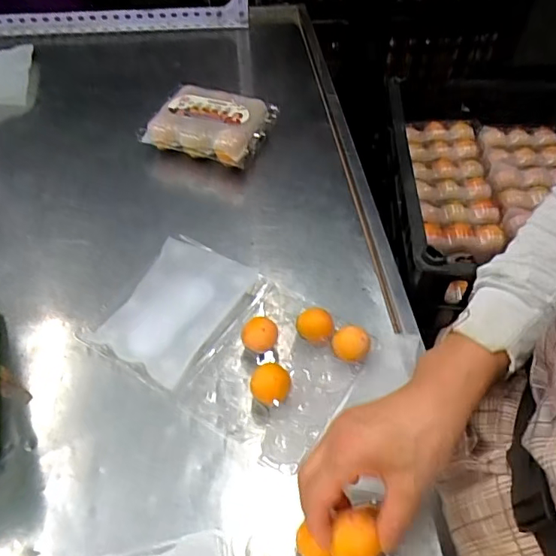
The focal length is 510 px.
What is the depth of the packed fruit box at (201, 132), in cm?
79.7
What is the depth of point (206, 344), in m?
0.56
